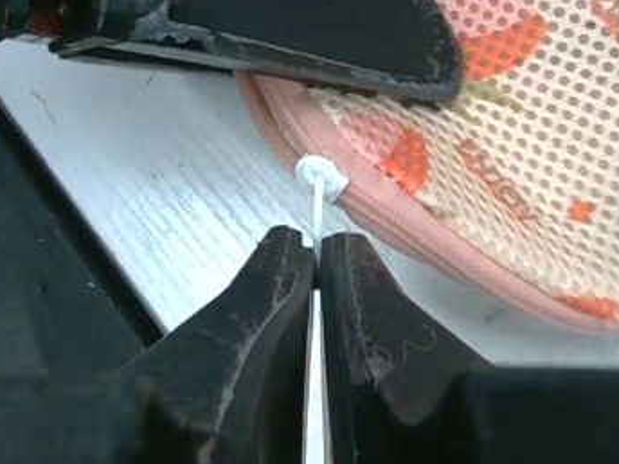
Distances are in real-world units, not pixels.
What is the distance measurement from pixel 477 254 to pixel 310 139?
45 millimetres

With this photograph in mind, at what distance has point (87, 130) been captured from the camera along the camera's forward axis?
0.24m

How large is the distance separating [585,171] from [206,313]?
107 mm

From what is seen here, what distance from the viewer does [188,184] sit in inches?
9.13

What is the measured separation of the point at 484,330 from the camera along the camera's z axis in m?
0.21

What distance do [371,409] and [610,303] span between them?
0.386 feet

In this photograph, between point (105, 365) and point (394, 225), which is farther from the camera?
point (105, 365)

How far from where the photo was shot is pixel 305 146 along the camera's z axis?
0.18 meters

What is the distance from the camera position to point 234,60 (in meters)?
0.14

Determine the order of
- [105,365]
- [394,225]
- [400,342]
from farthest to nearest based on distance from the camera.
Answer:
[105,365], [394,225], [400,342]

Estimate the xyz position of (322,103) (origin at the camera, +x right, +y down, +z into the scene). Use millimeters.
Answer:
(3, -30, 177)

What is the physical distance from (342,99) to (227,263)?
70 millimetres

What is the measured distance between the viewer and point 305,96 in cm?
17.7

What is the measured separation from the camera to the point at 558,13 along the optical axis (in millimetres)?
171

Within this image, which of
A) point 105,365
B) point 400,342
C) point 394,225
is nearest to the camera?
point 400,342

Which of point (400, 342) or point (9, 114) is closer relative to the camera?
point (400, 342)

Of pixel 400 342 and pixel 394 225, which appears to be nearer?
pixel 400 342

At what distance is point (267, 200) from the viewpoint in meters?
0.23

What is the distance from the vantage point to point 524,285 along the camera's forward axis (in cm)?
17.1

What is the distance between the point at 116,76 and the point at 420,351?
0.590 ft

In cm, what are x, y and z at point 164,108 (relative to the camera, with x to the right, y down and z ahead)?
(-4.4, -3.8, 23.6)

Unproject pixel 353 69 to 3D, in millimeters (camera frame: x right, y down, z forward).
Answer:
(9, -33, 156)
